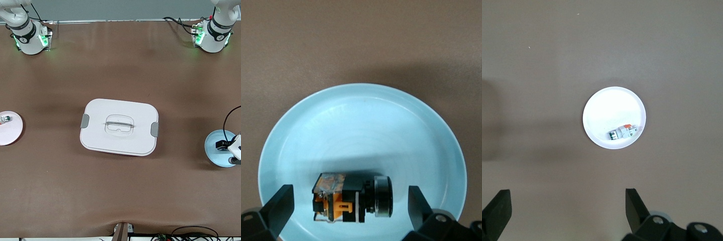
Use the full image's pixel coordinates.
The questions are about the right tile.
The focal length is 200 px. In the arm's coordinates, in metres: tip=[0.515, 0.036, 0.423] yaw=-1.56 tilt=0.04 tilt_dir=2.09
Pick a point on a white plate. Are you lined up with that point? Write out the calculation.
White plate: at (614, 103)
Going straight down, the gripper lands at: (581, 121)
Gap right in the image ≈ 0.099 m
Gap up in the image ≈ 0.054 m
Image right, in the arm's axes = (cos(yaw), sin(yaw)) = (cos(-1.56), sin(-1.56)) = (0.011, -1.000)
Image up, in the arm's axes = (-sin(yaw), cos(yaw)) = (1.000, 0.011)
Move = gap right × image right + gap up × image up = 0.099 × (0.011, -1.000) + 0.054 × (1.000, 0.011) = (0.055, -0.098) m
Target = tip + move = (0.515, 0.036) + (0.055, -0.098) = (0.570, -0.062) m
Distance to move = √(0.055² + (-0.098)²) = 0.112 m
Lined up (within 0.02 m)? 0.112 ≥ 0.02, so no
